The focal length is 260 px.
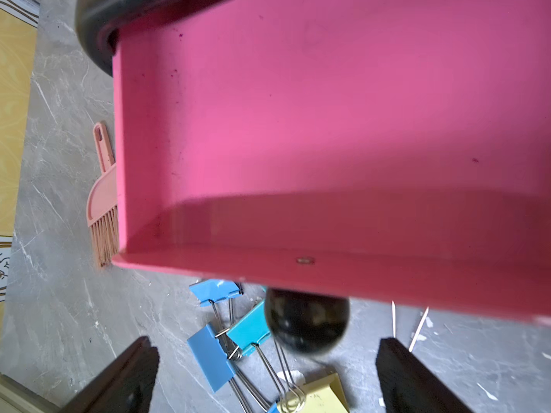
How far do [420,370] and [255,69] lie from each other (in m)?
0.123

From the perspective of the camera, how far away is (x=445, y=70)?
0.093m

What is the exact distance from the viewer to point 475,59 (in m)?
0.090

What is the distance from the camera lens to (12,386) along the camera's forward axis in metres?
0.423

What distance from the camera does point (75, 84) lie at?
42.6 centimetres

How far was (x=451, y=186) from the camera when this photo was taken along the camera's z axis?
0.311 ft

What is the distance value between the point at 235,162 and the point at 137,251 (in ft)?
0.199

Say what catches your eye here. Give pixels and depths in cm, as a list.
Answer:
- black knob [306,320]: 8.7 cm

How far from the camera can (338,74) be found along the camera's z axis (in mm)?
107

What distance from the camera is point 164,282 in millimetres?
309

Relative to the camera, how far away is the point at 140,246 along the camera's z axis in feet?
0.398

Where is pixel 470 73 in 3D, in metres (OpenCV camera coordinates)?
(0.065, -0.042, 0.091)

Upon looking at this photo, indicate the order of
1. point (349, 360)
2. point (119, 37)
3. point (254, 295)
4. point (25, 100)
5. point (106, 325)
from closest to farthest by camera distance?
point (119, 37), point (349, 360), point (254, 295), point (106, 325), point (25, 100)

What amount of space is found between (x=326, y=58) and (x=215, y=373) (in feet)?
0.843

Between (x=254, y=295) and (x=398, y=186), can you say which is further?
(x=254, y=295)

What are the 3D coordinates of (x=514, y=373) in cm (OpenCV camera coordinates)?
(15.8, 10.3, 18.3)

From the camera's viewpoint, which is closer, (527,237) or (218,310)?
(527,237)

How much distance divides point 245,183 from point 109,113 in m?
0.374
